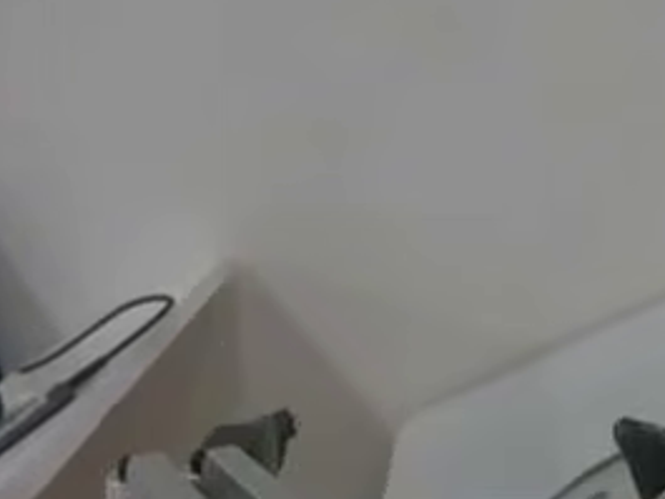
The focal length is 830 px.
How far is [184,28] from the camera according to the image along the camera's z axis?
0.675 m

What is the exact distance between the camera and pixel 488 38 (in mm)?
624

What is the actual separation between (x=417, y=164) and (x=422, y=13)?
0.119 metres

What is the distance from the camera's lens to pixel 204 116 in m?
0.695

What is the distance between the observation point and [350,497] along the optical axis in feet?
2.561

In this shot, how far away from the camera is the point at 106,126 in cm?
71.8

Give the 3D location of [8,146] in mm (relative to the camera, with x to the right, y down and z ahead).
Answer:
(-277, -89, 744)

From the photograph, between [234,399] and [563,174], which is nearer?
[563,174]

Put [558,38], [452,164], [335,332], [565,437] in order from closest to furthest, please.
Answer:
[565,437] → [558,38] → [452,164] → [335,332]

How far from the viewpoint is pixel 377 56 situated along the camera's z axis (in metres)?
0.647

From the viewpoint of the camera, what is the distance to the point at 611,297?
2.181 feet

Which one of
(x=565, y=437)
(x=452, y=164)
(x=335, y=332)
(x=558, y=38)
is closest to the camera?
(x=565, y=437)

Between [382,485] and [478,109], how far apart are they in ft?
1.171

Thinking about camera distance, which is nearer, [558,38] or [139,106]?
[558,38]

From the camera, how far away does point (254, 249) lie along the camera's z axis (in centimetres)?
72.4

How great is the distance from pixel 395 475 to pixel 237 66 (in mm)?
351

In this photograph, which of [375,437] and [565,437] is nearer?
[565,437]

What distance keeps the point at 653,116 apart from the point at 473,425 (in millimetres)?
282

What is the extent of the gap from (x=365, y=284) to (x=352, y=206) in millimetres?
69

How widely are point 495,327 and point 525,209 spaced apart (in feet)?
0.352

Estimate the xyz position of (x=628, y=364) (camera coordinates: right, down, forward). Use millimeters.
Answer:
(222, 87, 601)

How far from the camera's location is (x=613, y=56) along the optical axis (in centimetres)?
60.6

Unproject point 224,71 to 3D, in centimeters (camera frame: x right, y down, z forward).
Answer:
(-8.5, -14.4, 67.9)
